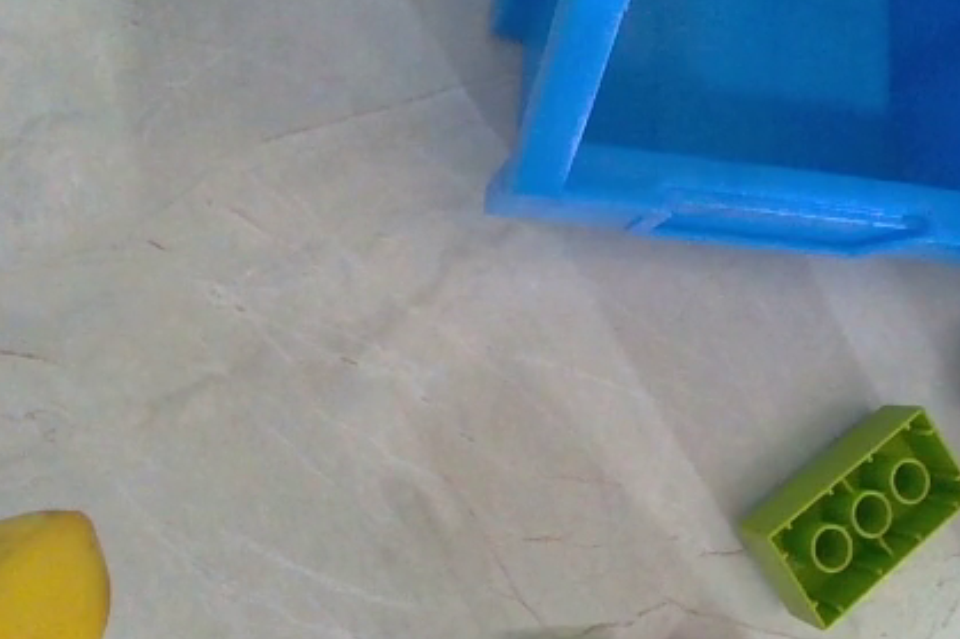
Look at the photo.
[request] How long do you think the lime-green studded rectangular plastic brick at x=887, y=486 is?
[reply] 2.6 in
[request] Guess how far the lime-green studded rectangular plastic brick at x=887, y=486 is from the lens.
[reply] 10.2 in
